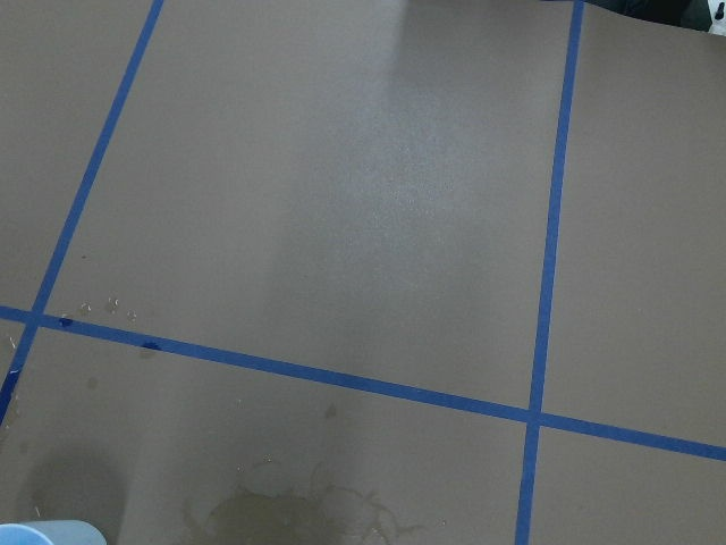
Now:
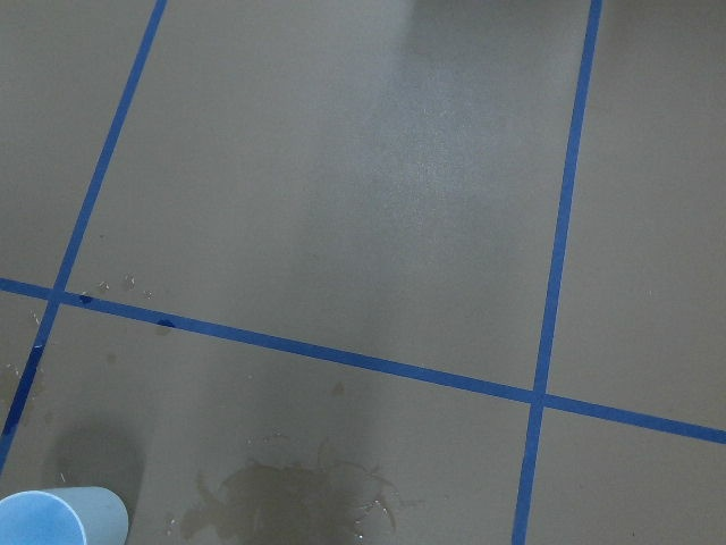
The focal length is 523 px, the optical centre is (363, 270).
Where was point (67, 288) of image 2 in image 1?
[46, 311]
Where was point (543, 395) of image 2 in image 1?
[539, 414]
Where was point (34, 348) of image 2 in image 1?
[10, 373]
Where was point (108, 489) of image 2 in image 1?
[87, 523]
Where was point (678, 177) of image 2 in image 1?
[660, 197]
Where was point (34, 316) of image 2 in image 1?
[10, 340]
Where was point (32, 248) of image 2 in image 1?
[10, 269]
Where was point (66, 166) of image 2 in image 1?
[48, 185]
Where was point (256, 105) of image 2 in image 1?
[246, 125]
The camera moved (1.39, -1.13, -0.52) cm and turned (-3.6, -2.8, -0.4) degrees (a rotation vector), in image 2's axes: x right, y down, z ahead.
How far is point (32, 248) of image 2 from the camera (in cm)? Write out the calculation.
Match in image 1: (10, 269)
Lens distortion: small
Without the rotation = (10, 269) rotated by (3.6, 2.8, 0.4) degrees = (45, 234)
Shift in y = 234 - 248 = -14 px
Pixels from centre = 234 - 270 = -36 px
Depth = (focal length * move down - pixels from centre * move ahead) / shift = (523 * (-1.13) - (-36) * (-0.52)) / (-14) = (-590.99 - 18.72) / (-14) = -609.71 / (-14) = 43.6 cm
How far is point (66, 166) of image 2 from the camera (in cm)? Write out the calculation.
Match in image 1: (48, 185)
Lens distortion: small
Without the rotation = (48, 185) rotated by (3.6, 2.8, 0.4) degrees = (79, 152)
Shift in y = 152 - 166 = -14 px
Pixels from centre = 152 - 270 = -118 px
Depth = (focal length * move down - pixels from centre * move ahead) / shift = (523 * (-1.13) - (-118) * (-0.52)) / (-14) = (-590.99 - 61.36) / (-14) = -652.35 / (-14) = 46.6 cm
